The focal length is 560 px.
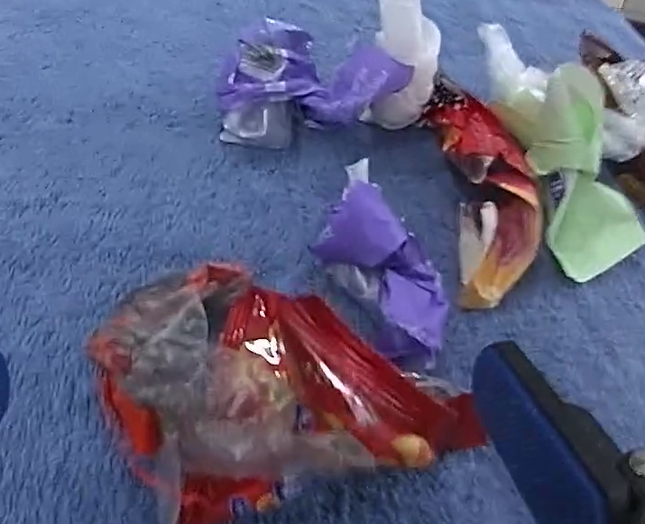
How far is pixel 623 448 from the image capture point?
187mm

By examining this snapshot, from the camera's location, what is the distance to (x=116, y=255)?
8.11 inches

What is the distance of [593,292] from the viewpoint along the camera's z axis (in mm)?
231

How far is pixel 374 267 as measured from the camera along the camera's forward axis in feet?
0.64

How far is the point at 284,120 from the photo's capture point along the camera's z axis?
9.57 inches

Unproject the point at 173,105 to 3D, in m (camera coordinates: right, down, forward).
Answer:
(-0.074, -0.078, 0.263)

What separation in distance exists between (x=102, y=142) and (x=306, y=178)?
0.321 ft

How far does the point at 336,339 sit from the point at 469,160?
0.12m

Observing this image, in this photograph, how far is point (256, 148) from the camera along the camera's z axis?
0.25 m

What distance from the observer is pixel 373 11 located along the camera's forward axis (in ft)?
1.14

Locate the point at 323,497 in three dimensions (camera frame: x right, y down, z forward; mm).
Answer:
(2, 75, 164)

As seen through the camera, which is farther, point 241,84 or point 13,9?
point 13,9

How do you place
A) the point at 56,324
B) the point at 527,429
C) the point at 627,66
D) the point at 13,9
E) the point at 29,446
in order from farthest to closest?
1. the point at 13,9
2. the point at 627,66
3. the point at 56,324
4. the point at 29,446
5. the point at 527,429

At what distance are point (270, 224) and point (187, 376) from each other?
0.10 meters

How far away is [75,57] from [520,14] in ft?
1.08

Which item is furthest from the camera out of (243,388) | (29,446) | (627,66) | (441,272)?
(627,66)

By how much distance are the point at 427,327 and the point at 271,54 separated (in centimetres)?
13.6

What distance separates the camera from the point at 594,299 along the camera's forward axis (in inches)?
9.00

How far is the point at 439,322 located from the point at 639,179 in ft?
0.51

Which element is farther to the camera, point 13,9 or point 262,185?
point 13,9

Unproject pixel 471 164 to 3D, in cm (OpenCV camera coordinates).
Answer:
(6.1, -3.8, 21.8)

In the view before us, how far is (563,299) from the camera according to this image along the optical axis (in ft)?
0.74

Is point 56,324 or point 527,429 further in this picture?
point 56,324
